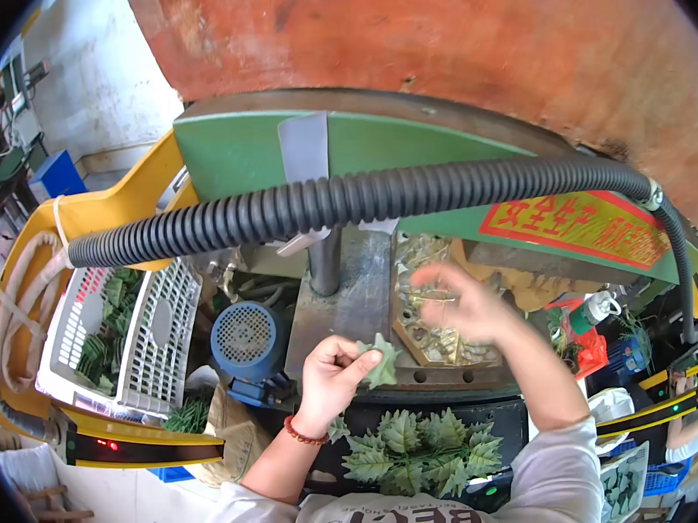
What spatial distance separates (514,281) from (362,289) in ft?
1.06

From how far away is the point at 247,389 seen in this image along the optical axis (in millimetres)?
624

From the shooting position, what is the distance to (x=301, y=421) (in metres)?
0.27

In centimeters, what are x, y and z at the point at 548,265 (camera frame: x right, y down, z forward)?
(13.4, 0.2, 14.5)

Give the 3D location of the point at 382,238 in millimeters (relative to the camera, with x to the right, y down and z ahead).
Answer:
(69, -47, 549)

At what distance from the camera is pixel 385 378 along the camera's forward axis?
0.31 m

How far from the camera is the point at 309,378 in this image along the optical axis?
11.23 inches

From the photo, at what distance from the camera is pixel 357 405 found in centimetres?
42.7

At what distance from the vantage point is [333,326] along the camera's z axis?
42.8 centimetres

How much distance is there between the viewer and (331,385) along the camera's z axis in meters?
0.28

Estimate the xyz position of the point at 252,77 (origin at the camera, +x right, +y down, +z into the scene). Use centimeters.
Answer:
(-4.2, -7.9, 9.0)

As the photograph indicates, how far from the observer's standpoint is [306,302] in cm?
45.1

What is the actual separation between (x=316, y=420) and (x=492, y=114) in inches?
12.63

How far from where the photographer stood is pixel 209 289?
3.058 feet
